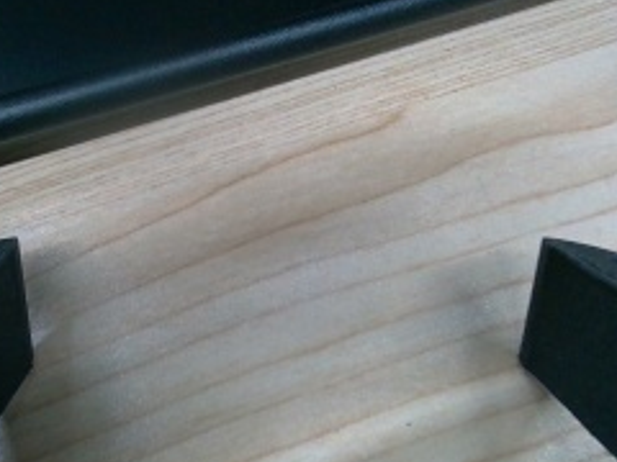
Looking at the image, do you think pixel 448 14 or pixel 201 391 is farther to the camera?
pixel 448 14

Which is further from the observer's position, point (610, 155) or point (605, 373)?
point (610, 155)

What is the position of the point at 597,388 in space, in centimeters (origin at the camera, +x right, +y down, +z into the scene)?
(4.0, 2.2, 8.5)

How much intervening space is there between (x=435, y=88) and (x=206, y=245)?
2.90 inches

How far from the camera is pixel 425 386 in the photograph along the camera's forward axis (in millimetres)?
119

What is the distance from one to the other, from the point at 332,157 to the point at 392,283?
0.03 m

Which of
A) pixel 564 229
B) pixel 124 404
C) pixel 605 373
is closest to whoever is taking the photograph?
pixel 605 373

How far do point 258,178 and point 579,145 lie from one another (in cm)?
8.0

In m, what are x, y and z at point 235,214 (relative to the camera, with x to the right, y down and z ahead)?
(-0.017, -0.004, 0.129)

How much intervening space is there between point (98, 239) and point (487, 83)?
0.351 ft

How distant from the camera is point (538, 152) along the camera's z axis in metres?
0.15

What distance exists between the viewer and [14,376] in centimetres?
8.4

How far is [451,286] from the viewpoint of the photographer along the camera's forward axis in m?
0.13

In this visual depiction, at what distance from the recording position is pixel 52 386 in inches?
4.22

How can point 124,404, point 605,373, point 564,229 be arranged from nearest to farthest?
point 605,373, point 124,404, point 564,229

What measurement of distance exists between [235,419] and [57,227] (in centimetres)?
5.9

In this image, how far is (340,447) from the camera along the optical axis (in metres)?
0.11

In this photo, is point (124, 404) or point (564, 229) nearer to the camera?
point (124, 404)

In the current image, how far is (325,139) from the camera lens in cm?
14.1

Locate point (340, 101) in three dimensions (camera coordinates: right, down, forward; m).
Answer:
(0.008, -0.033, 0.146)

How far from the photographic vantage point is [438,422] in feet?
0.38

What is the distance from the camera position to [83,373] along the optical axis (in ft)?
0.36

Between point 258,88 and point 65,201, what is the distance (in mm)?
57
